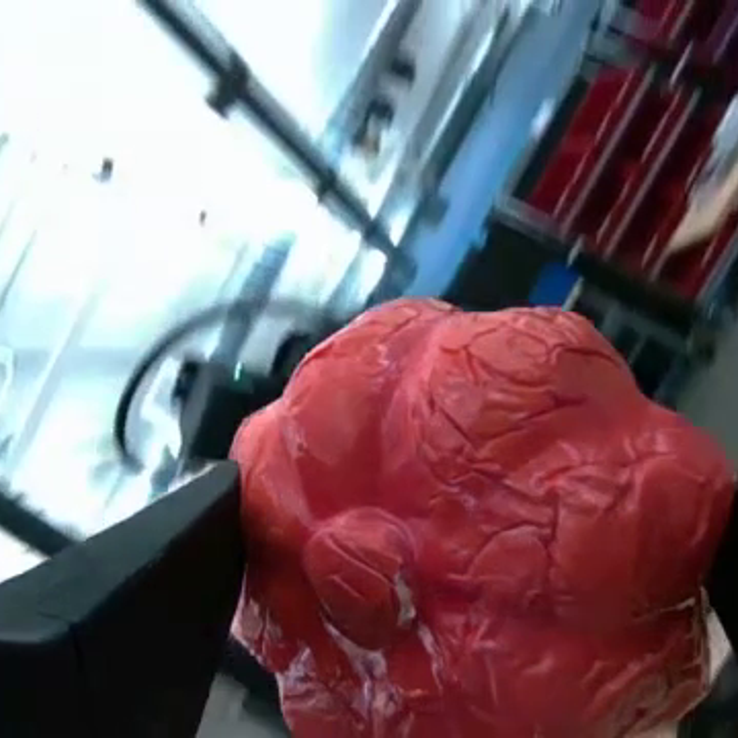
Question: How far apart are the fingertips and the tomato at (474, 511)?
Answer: 2.8 centimeters

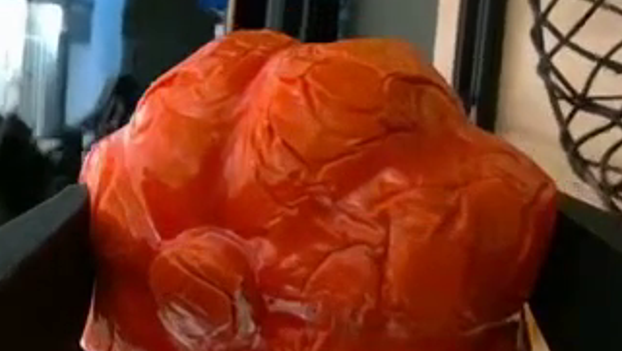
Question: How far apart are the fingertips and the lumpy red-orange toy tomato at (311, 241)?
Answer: 2.8 centimeters

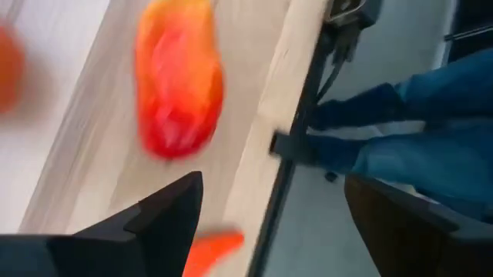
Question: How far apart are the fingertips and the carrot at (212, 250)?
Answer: 12.1 centimeters

